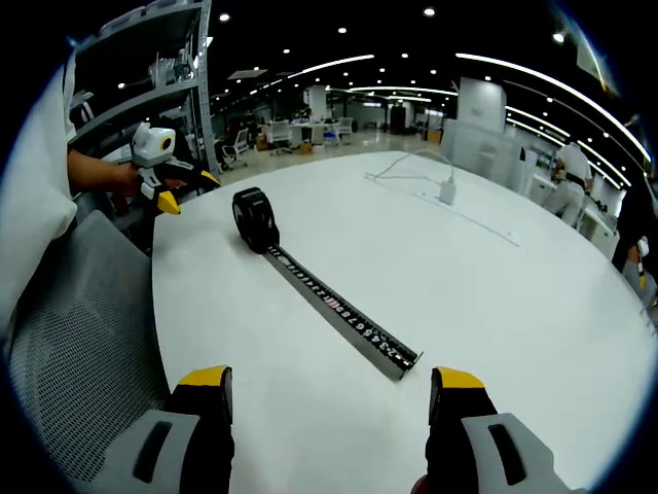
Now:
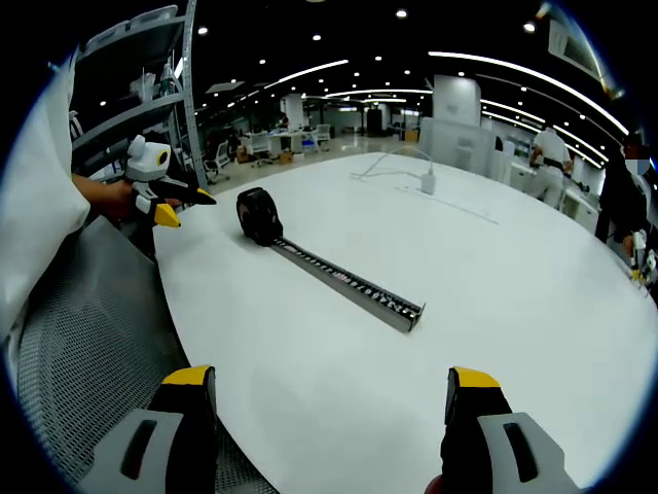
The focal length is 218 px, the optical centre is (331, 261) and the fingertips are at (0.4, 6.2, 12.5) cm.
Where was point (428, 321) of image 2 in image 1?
[423, 368]
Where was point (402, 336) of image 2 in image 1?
[391, 383]
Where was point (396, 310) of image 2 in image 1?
[388, 354]
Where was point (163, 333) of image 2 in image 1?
[147, 336]
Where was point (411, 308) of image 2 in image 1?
[405, 354]
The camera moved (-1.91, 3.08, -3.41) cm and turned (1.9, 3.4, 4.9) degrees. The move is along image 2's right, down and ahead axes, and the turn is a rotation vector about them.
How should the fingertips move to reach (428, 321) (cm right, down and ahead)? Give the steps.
In image 1: (423, 368)
Lens distortion: too large to triangulate
Depth ≈ 20.1 cm
Right of the camera ≈ 9.8 cm
Down from the camera ≈ 6.1 cm
Offset = (right, down, depth) − fingertips = (9.8, 6.1, 20.1) − (0.4, 6.2, 12.5) = (9.4, -0.1, 7.6) cm
Between the fingers? no
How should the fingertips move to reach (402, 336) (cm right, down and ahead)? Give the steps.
In image 1: (391, 383)
Lens distortion: too large to triangulate
Depth ≈ 19.0 cm
Right of the camera ≈ 6.7 cm
Down from the camera ≈ 7.1 cm
Offset = (right, down, depth) − fingertips = (6.7, 7.1, 19.0) − (0.4, 6.2, 12.5) = (6.3, 0.9, 6.5) cm
Between the fingers? no
